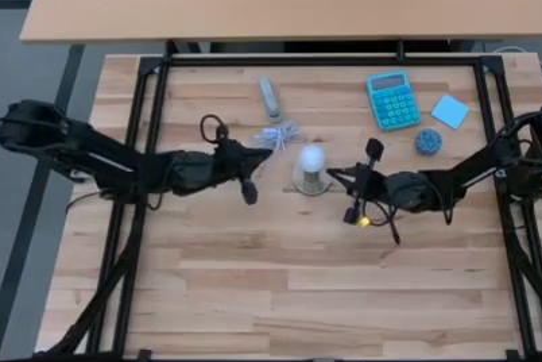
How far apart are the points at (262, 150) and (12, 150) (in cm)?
45.2
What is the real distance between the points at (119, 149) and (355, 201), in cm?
46.9
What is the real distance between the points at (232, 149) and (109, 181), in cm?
26.7
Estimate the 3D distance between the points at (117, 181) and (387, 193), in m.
0.55
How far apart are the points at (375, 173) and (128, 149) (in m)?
0.47
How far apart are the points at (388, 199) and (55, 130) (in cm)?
63.1
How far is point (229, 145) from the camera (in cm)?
85.5
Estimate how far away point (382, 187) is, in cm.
87.6
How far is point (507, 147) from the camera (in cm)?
70.3
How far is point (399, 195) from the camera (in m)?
0.79
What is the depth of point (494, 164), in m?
0.71
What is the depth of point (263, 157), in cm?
93.8
